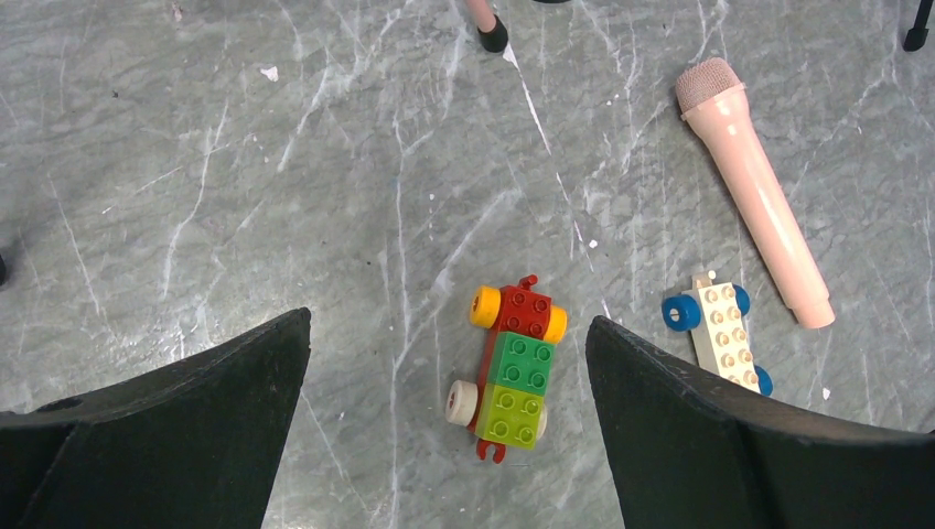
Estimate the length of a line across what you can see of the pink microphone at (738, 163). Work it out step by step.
Real span ≈ 23.0 cm
Edges: (698, 65), (805, 326)
Span in the image = sqrt((805 - 698)^2 + (326 - 65)^2) = 282 px
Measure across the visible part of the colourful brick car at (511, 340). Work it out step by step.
Real span ≈ 11.1 cm
Edges: (489, 446), (526, 276)
Span in the image = sqrt((526 - 489)^2 + (446 - 276)^2) = 174 px
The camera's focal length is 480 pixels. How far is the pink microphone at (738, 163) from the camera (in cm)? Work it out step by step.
Distance from the camera = focal length * real span / span in the image = 480 * 23.0 / 282 = 39.1 cm
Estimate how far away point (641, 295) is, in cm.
36.8
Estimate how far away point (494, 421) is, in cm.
27.3
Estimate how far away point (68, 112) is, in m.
0.285
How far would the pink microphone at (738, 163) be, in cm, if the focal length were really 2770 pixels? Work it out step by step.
Distance from the camera = focal length * real span / span in the image = 2770 * 23.0 / 282 = 225.9 cm
